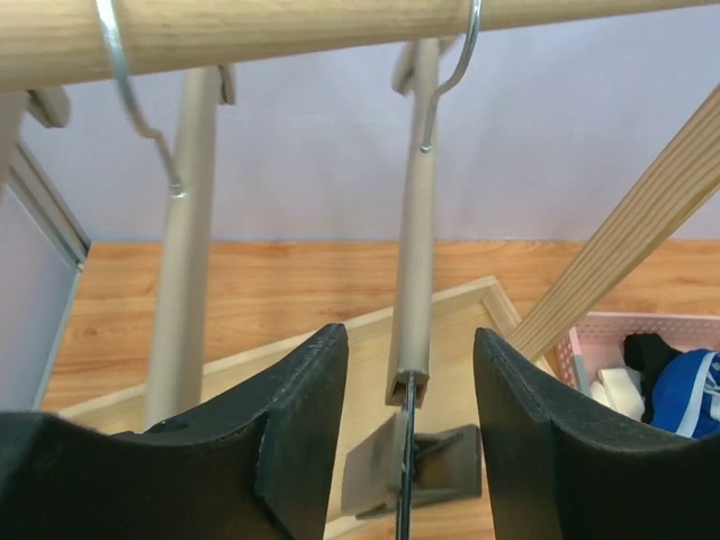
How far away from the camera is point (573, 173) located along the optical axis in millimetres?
684

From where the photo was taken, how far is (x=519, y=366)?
0.104 m

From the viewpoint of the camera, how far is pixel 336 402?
0.467 feet

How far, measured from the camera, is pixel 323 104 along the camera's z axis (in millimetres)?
578

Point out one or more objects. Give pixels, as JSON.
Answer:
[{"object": "wire hook", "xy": [434, 98]}, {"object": "pale hanger", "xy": [414, 249]}]

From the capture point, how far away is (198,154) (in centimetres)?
19.0

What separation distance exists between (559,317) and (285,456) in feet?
1.604

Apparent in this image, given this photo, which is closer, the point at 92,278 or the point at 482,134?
the point at 482,134

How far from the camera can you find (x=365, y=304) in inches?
28.36

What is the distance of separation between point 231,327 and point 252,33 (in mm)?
605

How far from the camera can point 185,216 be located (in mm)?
178

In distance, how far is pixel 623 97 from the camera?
0.576m

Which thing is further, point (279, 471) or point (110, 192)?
point (110, 192)

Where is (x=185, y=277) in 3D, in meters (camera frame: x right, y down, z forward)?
(-0.059, 0.003, 0.172)

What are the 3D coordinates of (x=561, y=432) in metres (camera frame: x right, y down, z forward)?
(0.029, 0.023, 0.067)

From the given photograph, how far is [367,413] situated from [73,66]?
22.17 inches

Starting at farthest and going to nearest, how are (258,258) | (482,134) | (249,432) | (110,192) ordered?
(258,258), (110,192), (482,134), (249,432)

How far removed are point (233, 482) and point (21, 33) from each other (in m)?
0.102
